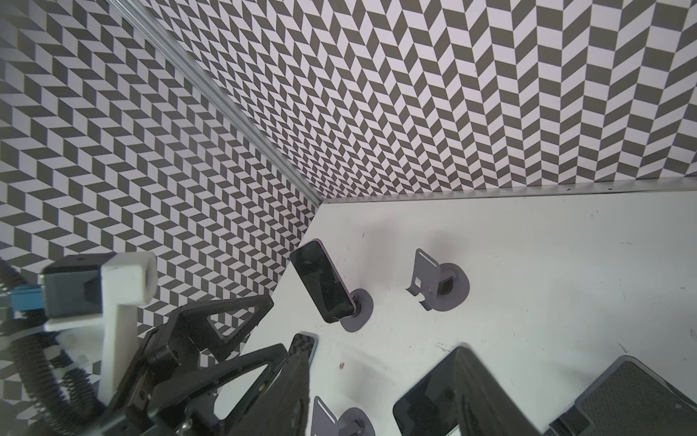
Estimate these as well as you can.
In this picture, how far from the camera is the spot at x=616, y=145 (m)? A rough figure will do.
approx. 0.34 metres
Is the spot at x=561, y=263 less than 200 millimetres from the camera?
nope
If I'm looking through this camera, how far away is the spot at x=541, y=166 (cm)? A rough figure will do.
approx. 41 centimetres
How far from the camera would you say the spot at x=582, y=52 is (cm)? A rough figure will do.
approx. 28 centimetres
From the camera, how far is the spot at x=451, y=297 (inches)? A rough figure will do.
approx. 17 inches
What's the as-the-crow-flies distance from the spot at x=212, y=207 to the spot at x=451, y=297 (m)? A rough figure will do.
approx. 0.62 metres
